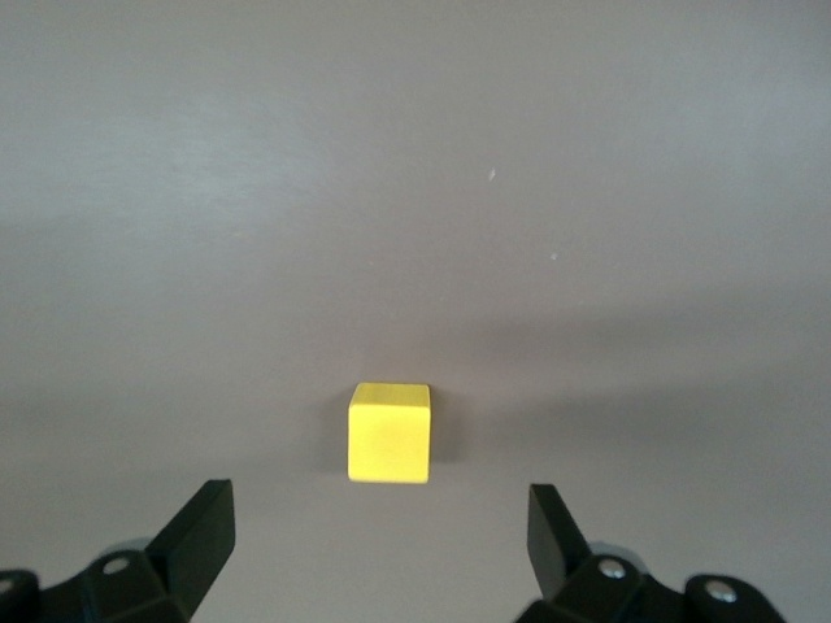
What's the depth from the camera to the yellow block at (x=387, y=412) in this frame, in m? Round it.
Roughly 0.30 meters
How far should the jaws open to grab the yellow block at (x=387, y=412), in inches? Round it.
Roughly 2 inches
